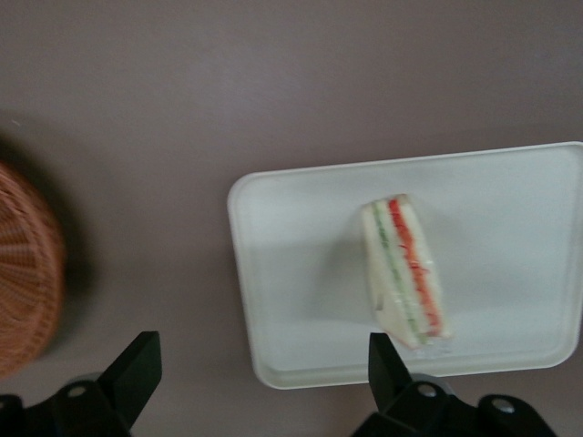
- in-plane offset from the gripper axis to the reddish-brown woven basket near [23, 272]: 28.2 centimeters to the left, 3.8 centimeters down
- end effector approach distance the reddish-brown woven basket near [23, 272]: 21.8 centimeters
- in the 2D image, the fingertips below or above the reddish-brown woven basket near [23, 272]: below
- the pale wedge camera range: 32.5 centimeters
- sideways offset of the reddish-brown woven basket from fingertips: 28.2 centimeters to the left
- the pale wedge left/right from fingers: 11.5 centimeters to the right
